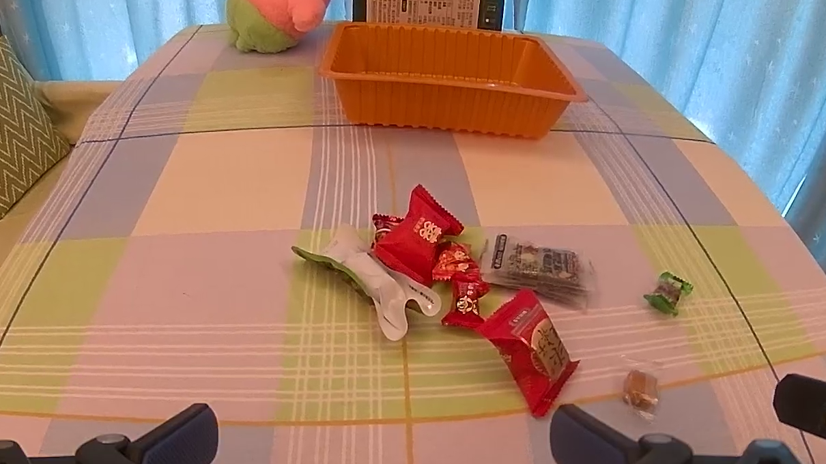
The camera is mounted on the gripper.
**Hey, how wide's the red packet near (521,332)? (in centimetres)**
3.5cm

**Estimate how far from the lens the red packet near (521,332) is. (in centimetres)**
28.2cm

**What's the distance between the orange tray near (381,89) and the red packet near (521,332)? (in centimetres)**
29.6cm

